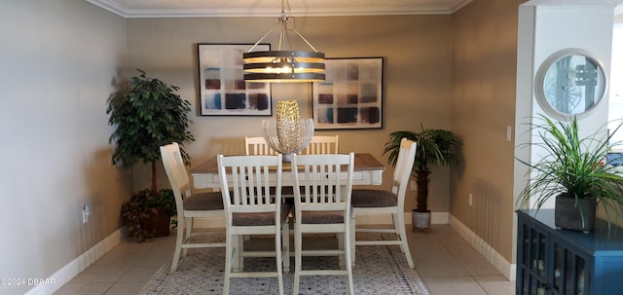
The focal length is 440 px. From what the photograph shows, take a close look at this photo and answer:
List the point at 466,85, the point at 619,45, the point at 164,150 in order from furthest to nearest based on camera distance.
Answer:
the point at 619,45, the point at 466,85, the point at 164,150

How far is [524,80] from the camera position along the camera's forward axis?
3.01m

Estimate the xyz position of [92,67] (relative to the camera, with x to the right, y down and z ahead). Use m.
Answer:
(-1.85, -0.67, 3.74)

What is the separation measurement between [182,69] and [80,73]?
3.73 feet

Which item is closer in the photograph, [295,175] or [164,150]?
[295,175]

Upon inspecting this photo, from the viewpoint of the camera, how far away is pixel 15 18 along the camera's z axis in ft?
8.89

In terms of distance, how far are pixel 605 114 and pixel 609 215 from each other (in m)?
1.36

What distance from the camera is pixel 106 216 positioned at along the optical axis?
3.92 m

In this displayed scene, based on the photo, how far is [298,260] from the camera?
114 inches

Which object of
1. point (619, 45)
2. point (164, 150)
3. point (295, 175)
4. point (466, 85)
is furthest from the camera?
point (619, 45)

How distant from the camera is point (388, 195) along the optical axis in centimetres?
350

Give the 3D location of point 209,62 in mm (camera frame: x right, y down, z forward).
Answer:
(-1028, -856, 4465)

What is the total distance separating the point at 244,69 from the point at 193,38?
1.66 meters

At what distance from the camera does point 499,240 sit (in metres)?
3.37

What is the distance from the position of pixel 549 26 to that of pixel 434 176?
81.0 inches

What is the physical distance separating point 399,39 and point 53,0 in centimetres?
305

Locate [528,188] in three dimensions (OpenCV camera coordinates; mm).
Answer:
(1055, 199, 2152)

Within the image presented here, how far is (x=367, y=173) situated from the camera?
319 cm

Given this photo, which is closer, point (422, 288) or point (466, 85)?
point (422, 288)

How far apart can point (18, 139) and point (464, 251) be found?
3.42 metres

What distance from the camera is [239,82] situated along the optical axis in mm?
4484

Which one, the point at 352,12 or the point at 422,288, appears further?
the point at 352,12

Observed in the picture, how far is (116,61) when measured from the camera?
13.9 feet
